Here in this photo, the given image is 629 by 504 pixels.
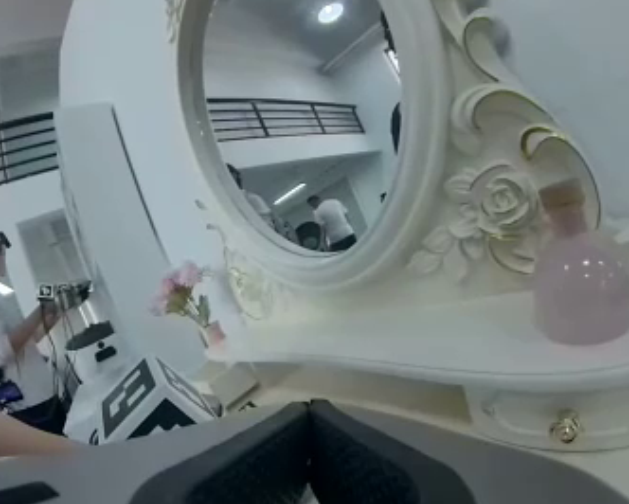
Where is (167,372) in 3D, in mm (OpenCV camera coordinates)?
(-111, 91, 193)

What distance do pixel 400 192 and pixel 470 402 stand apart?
22.4 centimetres

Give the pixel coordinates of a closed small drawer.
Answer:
(563, 431)

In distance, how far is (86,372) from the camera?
5.487 ft

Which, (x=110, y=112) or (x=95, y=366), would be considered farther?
(x=95, y=366)

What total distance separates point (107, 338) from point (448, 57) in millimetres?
2422

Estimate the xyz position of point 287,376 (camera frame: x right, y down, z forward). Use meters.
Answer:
(-0.053, 0.242, 0.530)

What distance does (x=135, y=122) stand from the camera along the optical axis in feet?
2.933

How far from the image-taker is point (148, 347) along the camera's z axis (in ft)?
3.082

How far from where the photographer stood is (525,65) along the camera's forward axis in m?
0.195

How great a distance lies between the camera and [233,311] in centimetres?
77.8

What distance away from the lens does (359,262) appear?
38.1 centimetres

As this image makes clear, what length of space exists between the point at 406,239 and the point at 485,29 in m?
0.230

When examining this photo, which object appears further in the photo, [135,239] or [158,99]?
[135,239]

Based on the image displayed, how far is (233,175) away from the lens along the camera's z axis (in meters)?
0.575

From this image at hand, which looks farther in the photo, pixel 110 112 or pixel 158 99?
pixel 110 112

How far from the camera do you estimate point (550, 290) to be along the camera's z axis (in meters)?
0.177

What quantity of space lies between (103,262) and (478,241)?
113.2 cm
